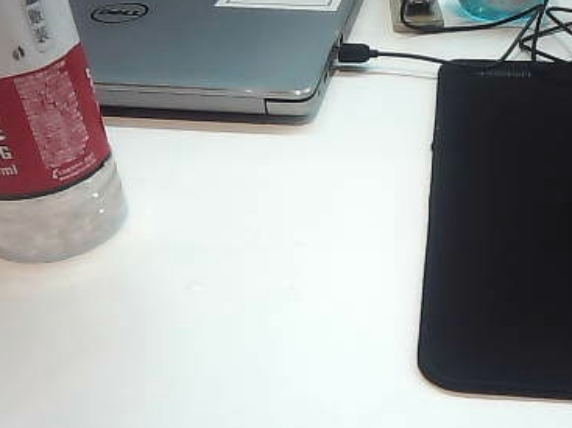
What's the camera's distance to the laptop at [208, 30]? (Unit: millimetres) About 492 millimetres.
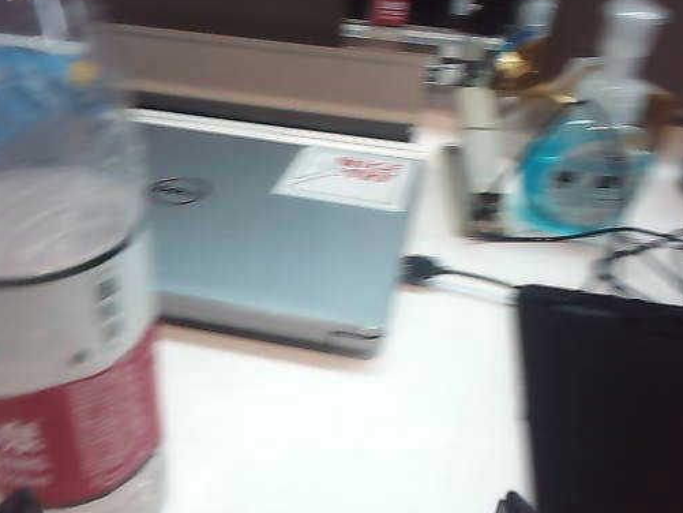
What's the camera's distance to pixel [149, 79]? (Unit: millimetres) About 679 millimetres.
